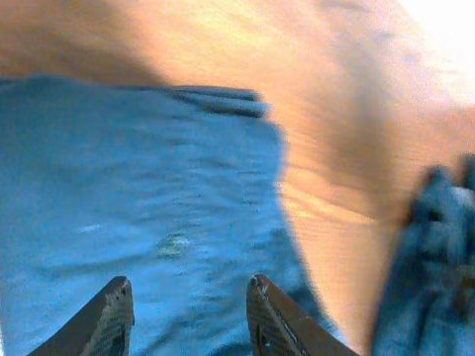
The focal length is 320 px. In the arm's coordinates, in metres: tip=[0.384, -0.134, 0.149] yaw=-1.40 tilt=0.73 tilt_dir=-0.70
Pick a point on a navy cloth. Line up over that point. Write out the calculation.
Navy cloth: pixel (130, 171)
Where the gripper would land: (62, 222)
Offset right in the image ≈ 0.051 m
Offset up in the image ≈ 0.037 m
Image right, in the arm's axes = (cos(yaw), sin(yaw)) = (cos(-1.40), sin(-1.40)) = (0.170, -0.985)
Image up, in the arm's axes = (-sin(yaw), cos(yaw)) = (0.985, 0.170)
Move = offset right · image right + offset up · image up = 0.051 · (0.170, -0.985) + 0.037 · (0.985, 0.170) = (0.045, -0.044) m
Target = tip + move = (0.384, -0.134) + (0.045, -0.044) = (0.429, -0.178) m
Distance to move = √(0.045² + (-0.044)²) = 0.063 m
Lined up already (within 0.02 m)? 0.063 ≥ 0.02, so no
